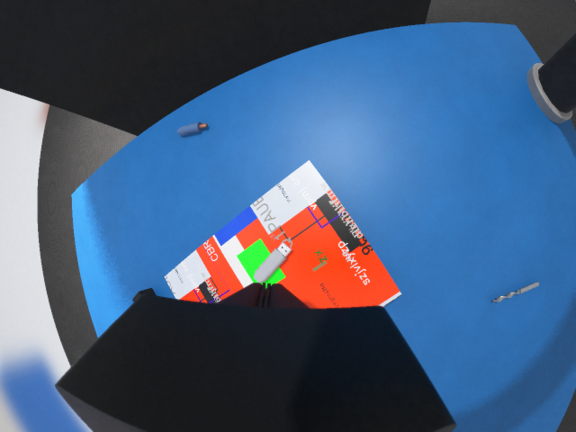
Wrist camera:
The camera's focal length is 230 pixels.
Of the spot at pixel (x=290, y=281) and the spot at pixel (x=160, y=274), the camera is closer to the spot at pixel (x=290, y=281).
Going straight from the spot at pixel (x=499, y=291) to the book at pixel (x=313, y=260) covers 21.9 cm.
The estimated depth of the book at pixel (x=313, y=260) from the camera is 20.4 cm.
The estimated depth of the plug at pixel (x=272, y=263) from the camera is 20.4 cm.
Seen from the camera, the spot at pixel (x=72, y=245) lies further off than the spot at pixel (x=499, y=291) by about 158.5 cm.
